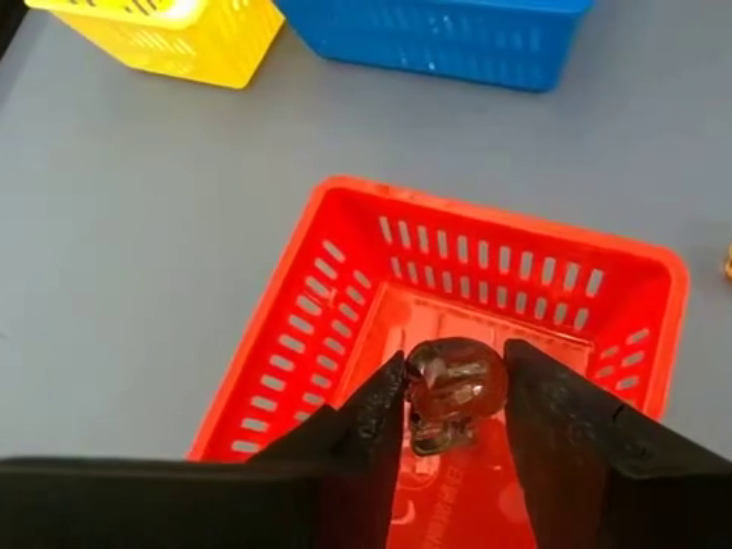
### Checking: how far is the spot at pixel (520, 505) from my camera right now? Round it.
Roughly 16 centimeters

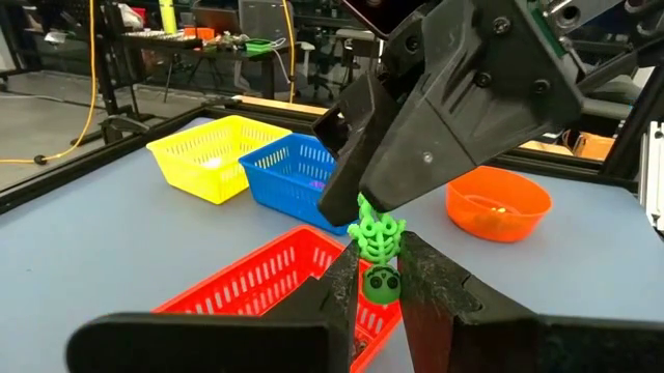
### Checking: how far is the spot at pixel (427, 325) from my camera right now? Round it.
Roughly 7 centimeters

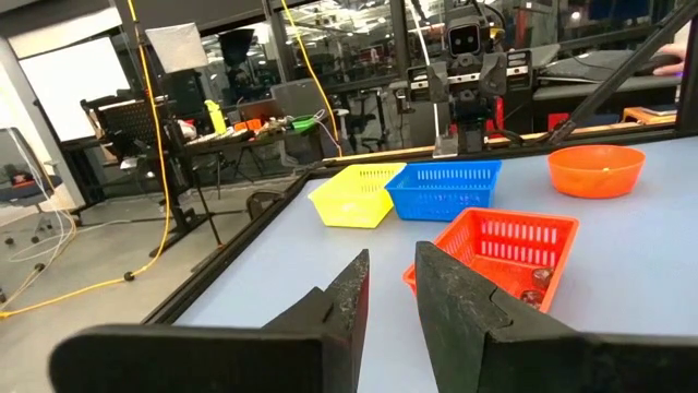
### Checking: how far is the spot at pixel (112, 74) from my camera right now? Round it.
Roughly 354 centimeters

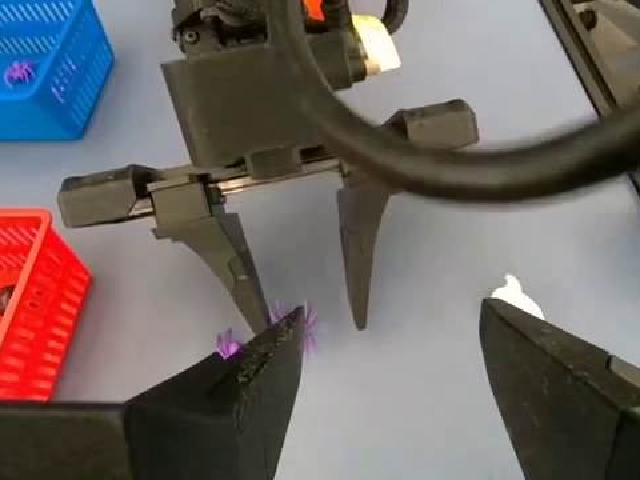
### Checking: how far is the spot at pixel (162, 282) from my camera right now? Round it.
Roughly 27 centimeters

